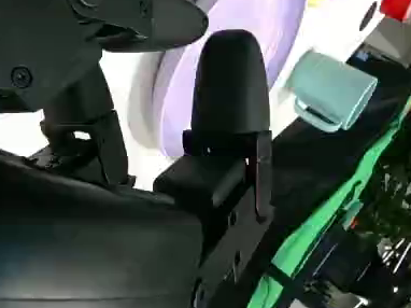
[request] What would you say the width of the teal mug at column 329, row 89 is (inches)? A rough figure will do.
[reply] 4 inches
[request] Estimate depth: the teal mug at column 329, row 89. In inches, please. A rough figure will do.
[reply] 21 inches
